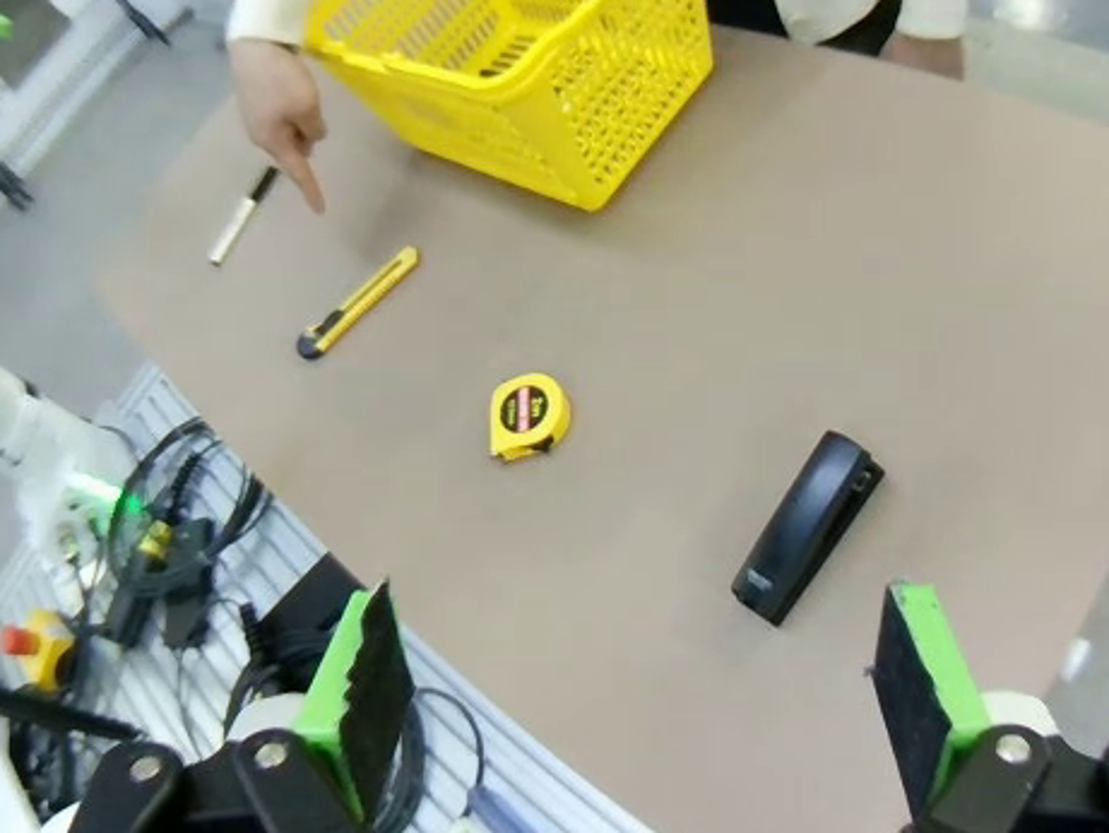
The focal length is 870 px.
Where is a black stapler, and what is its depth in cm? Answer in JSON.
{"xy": [840, 475], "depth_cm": 49.0}
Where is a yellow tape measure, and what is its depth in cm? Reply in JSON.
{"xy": [530, 410], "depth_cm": 63.2}
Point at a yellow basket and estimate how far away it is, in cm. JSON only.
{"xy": [516, 18], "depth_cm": 90.7}
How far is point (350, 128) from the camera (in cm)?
95.2
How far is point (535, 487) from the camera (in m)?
0.619
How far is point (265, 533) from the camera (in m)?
0.882
